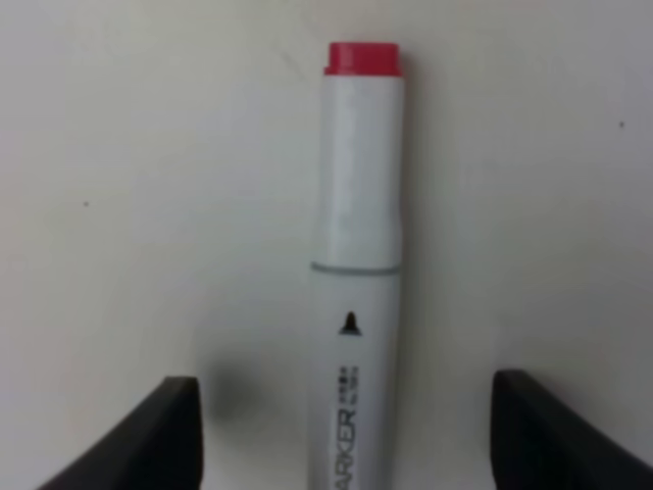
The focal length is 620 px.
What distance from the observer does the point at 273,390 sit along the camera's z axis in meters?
0.133

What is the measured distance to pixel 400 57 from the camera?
0.112m

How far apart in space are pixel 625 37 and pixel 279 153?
64 mm

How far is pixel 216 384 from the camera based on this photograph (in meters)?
0.134

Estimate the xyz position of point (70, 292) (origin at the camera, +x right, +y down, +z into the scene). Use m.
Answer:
(-0.054, 0.009, 0.131)

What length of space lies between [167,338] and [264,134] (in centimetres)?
4.8

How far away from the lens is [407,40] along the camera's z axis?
0.111 m

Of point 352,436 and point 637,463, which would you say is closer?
point 637,463

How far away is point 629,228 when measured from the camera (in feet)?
0.380

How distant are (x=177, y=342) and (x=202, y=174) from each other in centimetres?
3.7

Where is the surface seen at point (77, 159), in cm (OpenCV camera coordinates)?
(-5.0, -1.7, 12.3)

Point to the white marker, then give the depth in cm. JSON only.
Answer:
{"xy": [356, 307], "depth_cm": 11.0}

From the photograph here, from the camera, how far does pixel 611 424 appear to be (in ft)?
0.416

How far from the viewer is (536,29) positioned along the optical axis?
0.108 meters

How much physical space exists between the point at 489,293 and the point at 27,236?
0.094 m

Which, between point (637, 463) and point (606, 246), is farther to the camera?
point (606, 246)

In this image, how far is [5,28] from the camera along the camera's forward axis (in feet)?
0.385
